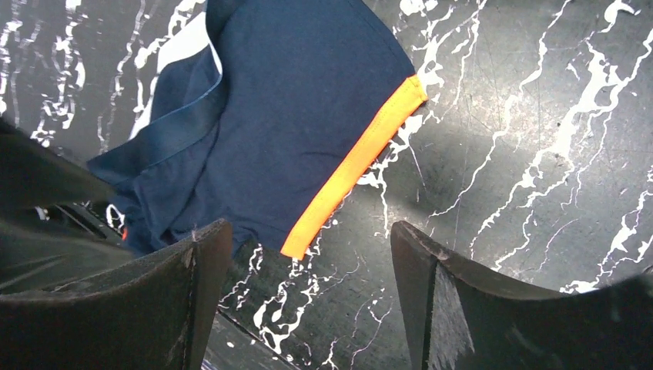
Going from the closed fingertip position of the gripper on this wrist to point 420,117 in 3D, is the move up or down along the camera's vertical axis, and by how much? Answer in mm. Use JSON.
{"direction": "up", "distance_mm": 69}

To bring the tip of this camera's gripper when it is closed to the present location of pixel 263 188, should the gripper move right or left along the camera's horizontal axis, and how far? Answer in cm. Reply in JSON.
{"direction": "left", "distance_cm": 4.6}

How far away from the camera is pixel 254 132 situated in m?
0.290

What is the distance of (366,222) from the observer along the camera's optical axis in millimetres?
267

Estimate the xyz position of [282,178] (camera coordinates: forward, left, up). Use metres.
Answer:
(0.283, 0.037, 0.008)

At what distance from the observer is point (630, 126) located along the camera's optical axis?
0.201m

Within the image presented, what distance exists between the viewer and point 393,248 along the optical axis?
5.71 inches

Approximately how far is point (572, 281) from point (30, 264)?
0.332 metres

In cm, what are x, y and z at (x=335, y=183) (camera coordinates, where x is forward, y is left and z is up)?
(26.4, -0.7, 0.4)

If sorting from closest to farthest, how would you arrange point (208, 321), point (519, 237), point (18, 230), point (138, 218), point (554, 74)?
1. point (208, 321)
2. point (18, 230)
3. point (554, 74)
4. point (519, 237)
5. point (138, 218)

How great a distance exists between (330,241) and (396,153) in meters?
0.091

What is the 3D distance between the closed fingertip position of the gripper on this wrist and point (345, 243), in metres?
0.132

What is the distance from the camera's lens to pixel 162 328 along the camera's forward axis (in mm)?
86

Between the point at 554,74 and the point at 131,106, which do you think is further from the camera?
the point at 131,106

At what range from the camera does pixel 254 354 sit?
0.329 meters

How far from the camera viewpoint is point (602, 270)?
21.7cm

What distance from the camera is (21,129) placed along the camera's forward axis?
0.400m

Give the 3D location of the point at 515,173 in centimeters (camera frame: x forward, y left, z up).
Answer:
(22.6, -12.8, 1.0)

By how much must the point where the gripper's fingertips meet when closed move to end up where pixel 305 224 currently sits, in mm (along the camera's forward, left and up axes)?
(127, 10, -12)

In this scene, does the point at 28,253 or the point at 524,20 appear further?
the point at 524,20

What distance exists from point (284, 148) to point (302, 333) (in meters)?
0.168

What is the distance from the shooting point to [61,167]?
0.818 feet

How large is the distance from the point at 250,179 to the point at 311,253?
0.083m

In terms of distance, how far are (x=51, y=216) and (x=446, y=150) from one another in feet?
1.477

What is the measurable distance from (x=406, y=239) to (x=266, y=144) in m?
0.194

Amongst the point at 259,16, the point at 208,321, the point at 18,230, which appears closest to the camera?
the point at 208,321

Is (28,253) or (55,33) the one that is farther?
(55,33)
